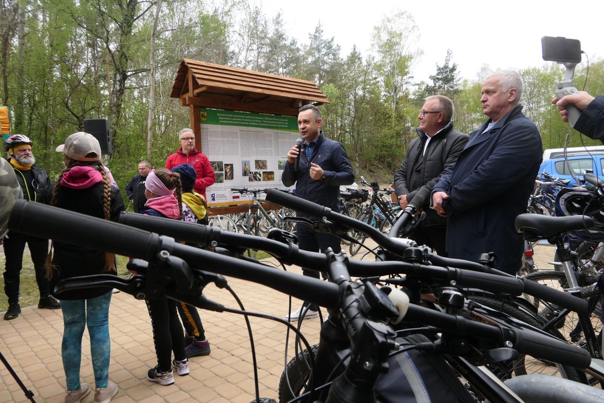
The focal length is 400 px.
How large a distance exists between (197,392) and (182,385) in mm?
191

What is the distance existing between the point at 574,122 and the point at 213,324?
149 inches

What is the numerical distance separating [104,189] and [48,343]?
2.19 metres

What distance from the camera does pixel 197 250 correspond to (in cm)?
80

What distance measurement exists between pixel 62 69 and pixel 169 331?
14.3m

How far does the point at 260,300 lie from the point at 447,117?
3163mm

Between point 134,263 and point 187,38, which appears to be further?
point 187,38

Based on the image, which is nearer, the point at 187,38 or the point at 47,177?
the point at 47,177

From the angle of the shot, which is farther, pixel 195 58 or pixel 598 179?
pixel 195 58

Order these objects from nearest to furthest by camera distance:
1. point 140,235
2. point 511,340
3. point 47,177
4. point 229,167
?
1. point 140,235
2. point 511,340
3. point 47,177
4. point 229,167

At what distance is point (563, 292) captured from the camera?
144 centimetres

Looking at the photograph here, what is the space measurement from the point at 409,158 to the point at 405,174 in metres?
0.27

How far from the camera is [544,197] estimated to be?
9.23 metres

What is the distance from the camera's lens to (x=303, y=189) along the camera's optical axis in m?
4.36

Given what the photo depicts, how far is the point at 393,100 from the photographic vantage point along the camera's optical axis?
32875 mm

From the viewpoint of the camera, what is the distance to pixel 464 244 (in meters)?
2.88

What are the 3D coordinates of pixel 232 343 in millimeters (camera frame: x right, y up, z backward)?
(-685, -1394, -3914)

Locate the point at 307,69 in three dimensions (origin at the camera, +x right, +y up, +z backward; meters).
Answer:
(0.48, 11.37, -34.38)

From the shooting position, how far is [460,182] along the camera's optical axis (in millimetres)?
2957

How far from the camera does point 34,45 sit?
536 inches

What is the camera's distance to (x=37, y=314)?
4.80m

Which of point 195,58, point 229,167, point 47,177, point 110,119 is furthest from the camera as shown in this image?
point 195,58

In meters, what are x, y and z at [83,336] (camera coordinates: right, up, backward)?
(-2.23, -1.39, -4.08)
